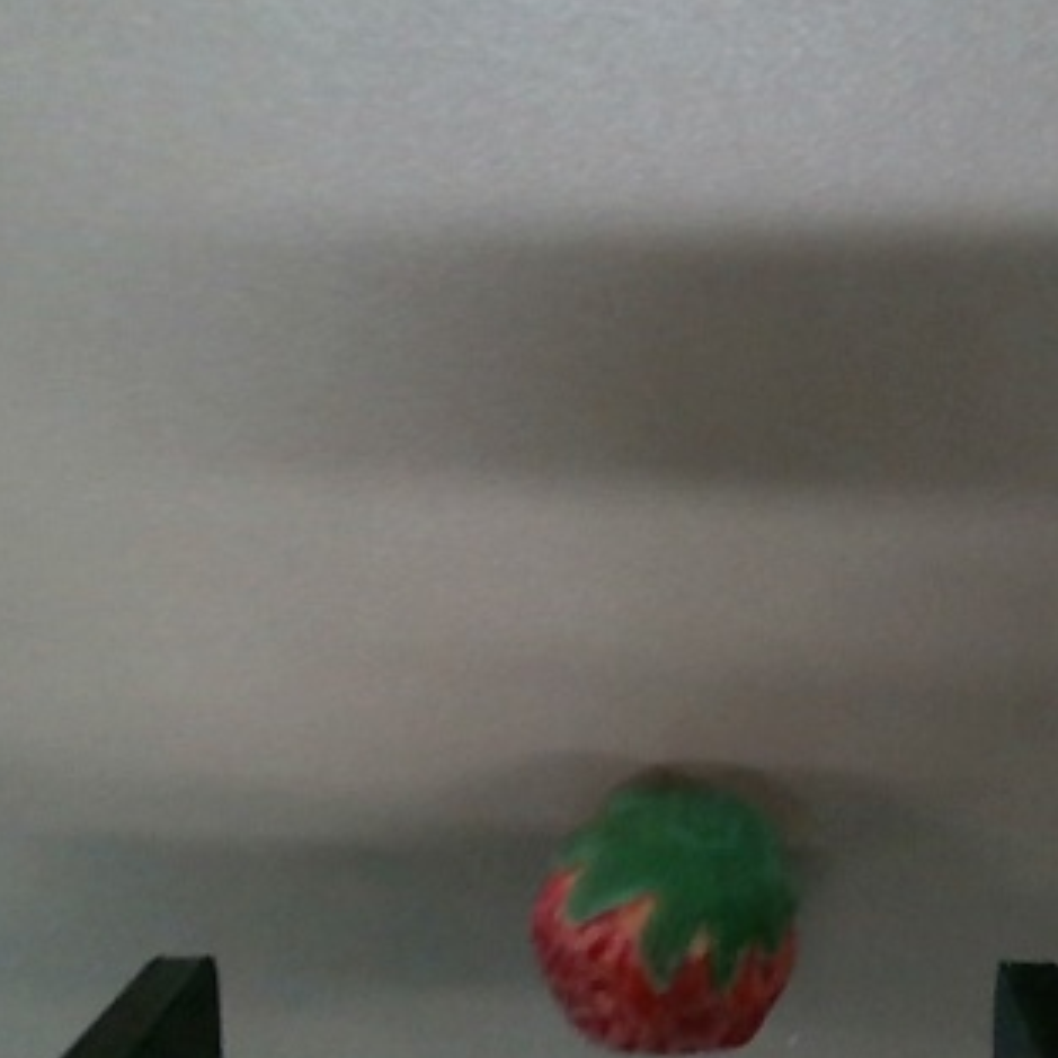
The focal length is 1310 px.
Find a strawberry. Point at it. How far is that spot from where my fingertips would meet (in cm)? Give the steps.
Where the fingertips would meet: at (611, 990), depth ≈ 16.4 cm
Strawberry: at (664, 917), depth ≈ 15.0 cm
Ahead = object depth − fingertip depth = 15.0 − 16.4 = -1.4 cm
Right of the fingertips ≈ 0.7 cm
Down from the fingertips ≈ -1.4 cm
Distance = √(ahead² + right² + down²) = √((-1.4)² + 0.7² + (-1.4)²) = 2.1 cm
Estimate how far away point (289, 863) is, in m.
0.177
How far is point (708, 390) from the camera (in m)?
0.154
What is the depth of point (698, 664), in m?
0.165
